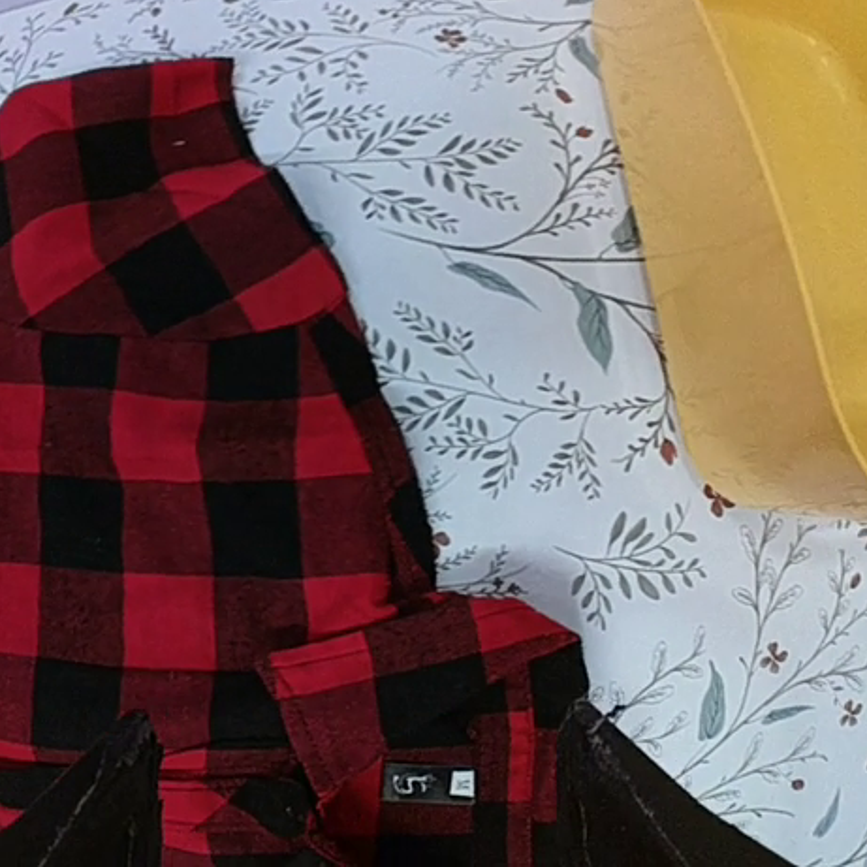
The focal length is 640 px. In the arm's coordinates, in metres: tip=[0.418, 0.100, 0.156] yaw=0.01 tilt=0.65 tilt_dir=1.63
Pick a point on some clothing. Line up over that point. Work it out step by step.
Clothing: at (76, 461)
Where the gripper would land: (370, 634)
Error right in the picture: about -0.118 m
Error up in the picture: about 0.065 m
Picture right, in the arm's axes = (cos(yaw), sin(yaw)) = (cos(0.01), sin(0.01)) = (1.000, 0.010)
Picture up, in the arm's axes = (-sin(yaw), cos(yaw)) = (-0.010, 1.000)
Move = error right * picture right + error up * picture up = -0.118 * (1.000, 0.010) + 0.065 * (-0.010, 1.000) = (-0.119, 0.064) m
New position = tip + move = (0.418, 0.100) + (-0.119, 0.064) = (0.299, 0.164) m
Length of the move = sqrt((-0.119)^2 + 0.064^2) = 0.135 m
Already lined up (within 0.02 m)? 0.135 >= 0.02, so no
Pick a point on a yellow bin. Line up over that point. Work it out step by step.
Yellow bin: at (779, 91)
Where the gripper would land: (370, 634)
Error right in the picture: about 0.239 m
Error up in the picture: about 0.261 m
Picture right, in the arm's axes = (cos(yaw), sin(yaw)) = (cos(0.01), sin(0.01)) = (1.000, 0.010)
Picture up, in the arm's axes = (-sin(yaw), cos(yaw)) = (-0.010, 1.000)
Move = error right * picture right + error up * picture up = 0.239 * (1.000, 0.010) + 0.261 * (-0.010, 1.000) = (0.236, 0.263) m
New position = tip + move = (0.418, 0.100) + (0.236, 0.263) = (0.654, 0.363) m
Length of the move = sqrt(0.236^2 + 0.263^2) = 0.353 m
Already lined up (within 0.02 m)? 0.353 >= 0.02, so no
